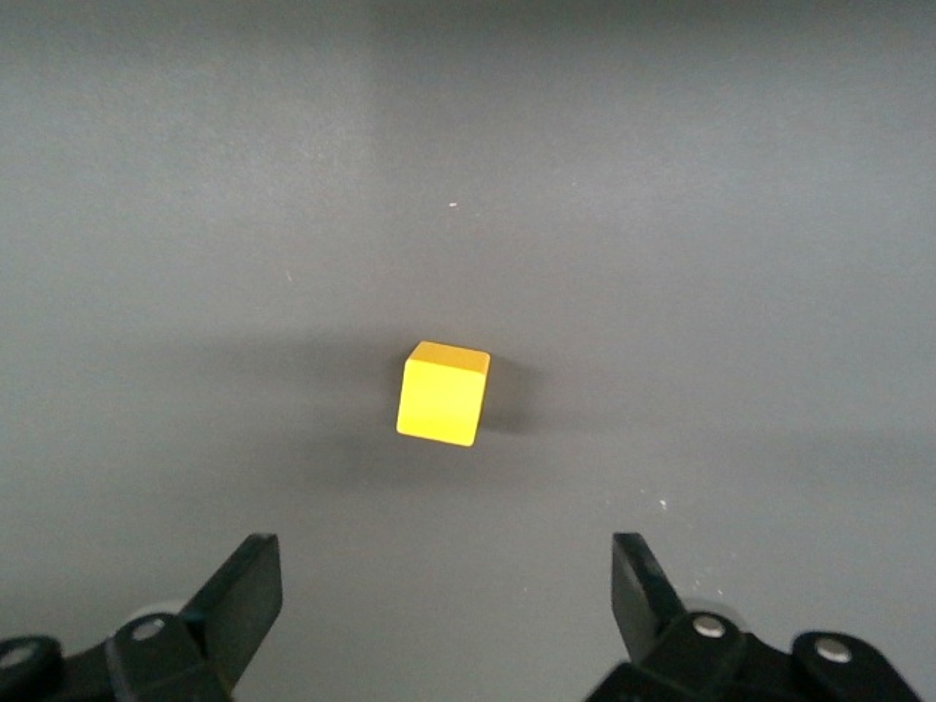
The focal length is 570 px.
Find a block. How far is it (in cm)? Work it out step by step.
Pixel: (443, 376)
Edge pixels: (402, 385), (482, 400)
Span in the image = sqrt((482 - 402)**2 + (400 - 385)**2) = 81 px
Actual span ~ 4.9 cm
Distance from the camera = focal length * actual span / span in the image = 570 * 4.9 / 81 = 34.5 cm
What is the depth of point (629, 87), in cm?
34.3
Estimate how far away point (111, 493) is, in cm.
44.6
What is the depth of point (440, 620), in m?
0.447
